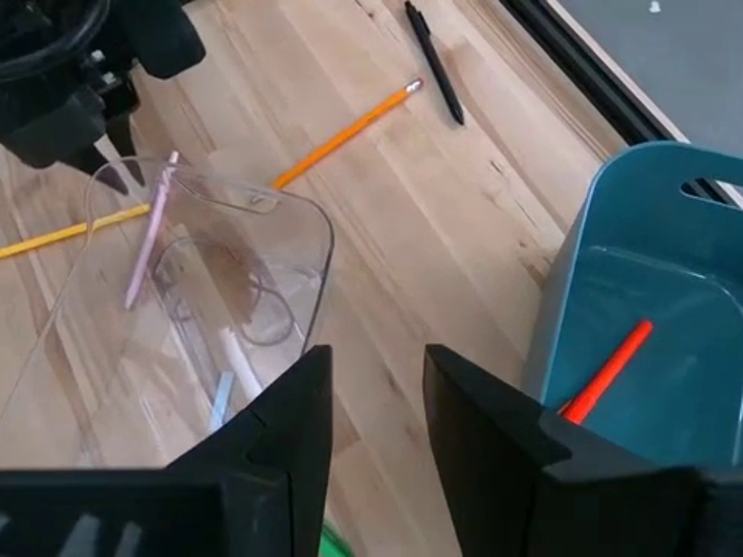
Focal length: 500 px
Prompt: Which direction, right or left, in the camera's frame, would you tell someone to slide the pink pencil near x=149, y=232 so it sits level with the gripper side to side?
Response: Right

Prompt: Would nudging the camera leftward bring the pink pencil near x=149, y=232 closer to the middle of the view?
Response: Yes

